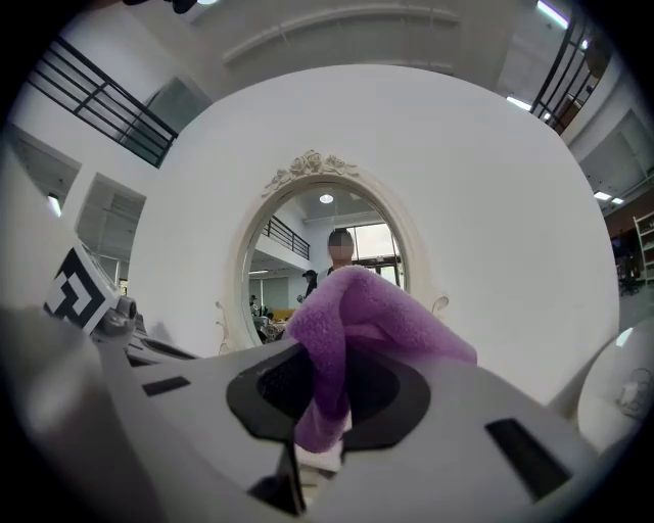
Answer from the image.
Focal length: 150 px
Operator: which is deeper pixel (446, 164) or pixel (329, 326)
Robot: Pixel (446, 164).
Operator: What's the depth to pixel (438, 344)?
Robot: Approximately 6.9cm.
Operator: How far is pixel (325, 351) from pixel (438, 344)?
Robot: Approximately 6.6cm.
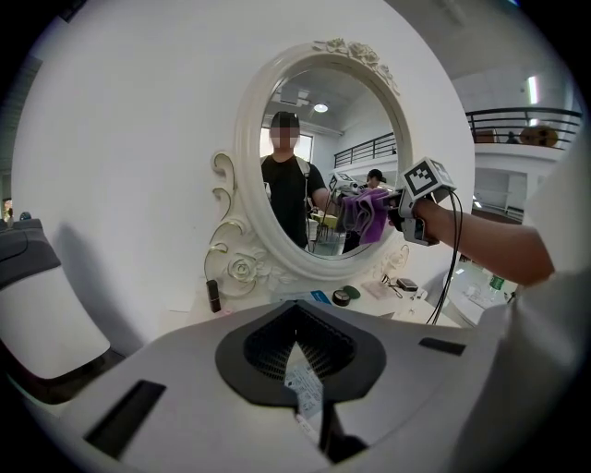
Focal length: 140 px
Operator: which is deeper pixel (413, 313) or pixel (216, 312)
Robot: Pixel (413, 313).
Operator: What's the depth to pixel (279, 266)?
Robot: Approximately 31.5cm.
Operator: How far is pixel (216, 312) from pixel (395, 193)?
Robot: Approximately 46.8cm.
